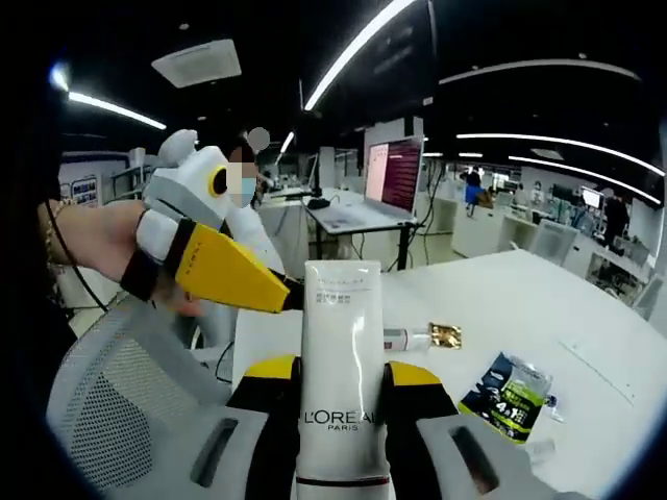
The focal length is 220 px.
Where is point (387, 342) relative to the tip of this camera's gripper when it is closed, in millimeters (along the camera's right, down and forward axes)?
(50, 71, 188)

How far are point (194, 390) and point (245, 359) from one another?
114mm

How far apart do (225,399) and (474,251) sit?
2978 millimetres

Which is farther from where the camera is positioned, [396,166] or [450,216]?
[450,216]

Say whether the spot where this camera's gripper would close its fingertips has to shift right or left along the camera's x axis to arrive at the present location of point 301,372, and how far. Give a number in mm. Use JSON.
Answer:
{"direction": "left", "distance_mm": 34}

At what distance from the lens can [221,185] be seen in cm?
15.7

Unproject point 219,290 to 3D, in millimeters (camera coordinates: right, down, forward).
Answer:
(-61, 15, 92)

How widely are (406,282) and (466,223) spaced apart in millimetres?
2615

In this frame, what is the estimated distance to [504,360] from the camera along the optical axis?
265 mm

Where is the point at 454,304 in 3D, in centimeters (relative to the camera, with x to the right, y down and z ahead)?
(24.0, 10.0, 44.0)

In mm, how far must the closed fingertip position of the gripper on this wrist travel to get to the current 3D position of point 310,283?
55

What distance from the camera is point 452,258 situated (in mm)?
2715

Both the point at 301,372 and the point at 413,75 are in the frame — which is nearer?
the point at 301,372

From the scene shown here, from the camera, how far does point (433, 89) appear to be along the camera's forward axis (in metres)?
0.34

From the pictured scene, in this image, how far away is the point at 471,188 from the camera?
258.0 cm

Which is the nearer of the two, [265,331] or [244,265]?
[244,265]

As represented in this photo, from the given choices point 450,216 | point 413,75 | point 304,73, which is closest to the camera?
point 413,75

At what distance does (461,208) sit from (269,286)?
10.331ft

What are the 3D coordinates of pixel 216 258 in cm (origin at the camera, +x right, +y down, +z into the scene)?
(-6.3, 0.0, 9.3)

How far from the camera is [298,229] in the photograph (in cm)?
178.0

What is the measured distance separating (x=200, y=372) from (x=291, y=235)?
164.3 centimetres

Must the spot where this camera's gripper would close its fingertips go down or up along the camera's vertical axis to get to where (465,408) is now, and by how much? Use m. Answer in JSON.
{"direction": "down", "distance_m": 0.136}

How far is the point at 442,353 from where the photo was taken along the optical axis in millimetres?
308

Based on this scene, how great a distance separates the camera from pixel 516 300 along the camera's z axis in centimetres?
43.6

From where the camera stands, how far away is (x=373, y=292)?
0.458 ft

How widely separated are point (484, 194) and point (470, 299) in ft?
8.88

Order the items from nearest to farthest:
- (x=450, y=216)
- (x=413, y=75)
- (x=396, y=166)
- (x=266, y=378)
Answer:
(x=266, y=378) < (x=413, y=75) < (x=396, y=166) < (x=450, y=216)
